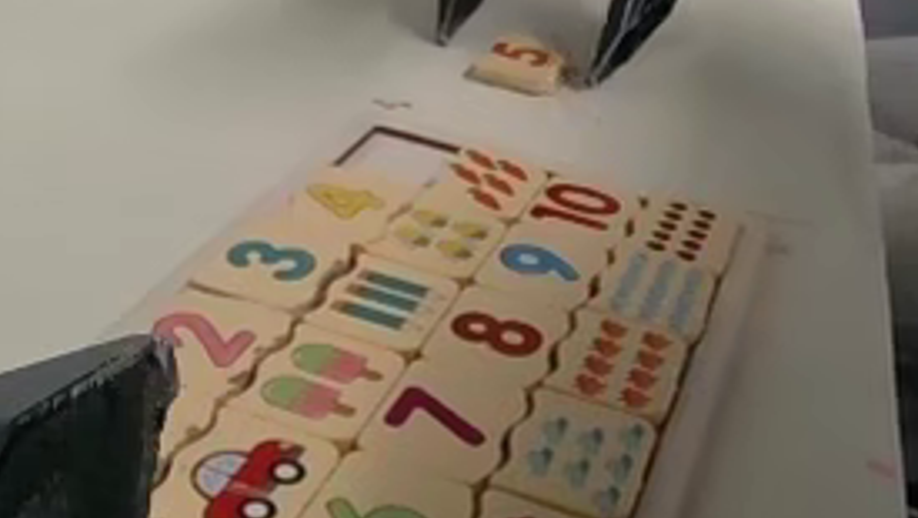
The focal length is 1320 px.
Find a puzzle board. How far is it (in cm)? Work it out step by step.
Position in the image: (452, 352)
Endpoints: (137, 310), (687, 487)
Apparent size = sqrt((687 - 137)**2 + (487 - 310)**2) = 578 px
Actual size ~ 12.7 cm
Depth = focal length * actual size / apparent size = 1320 * 12.7 / 578 = 29.0 cm
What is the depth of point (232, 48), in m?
0.441
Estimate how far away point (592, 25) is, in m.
0.517
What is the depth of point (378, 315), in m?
0.307
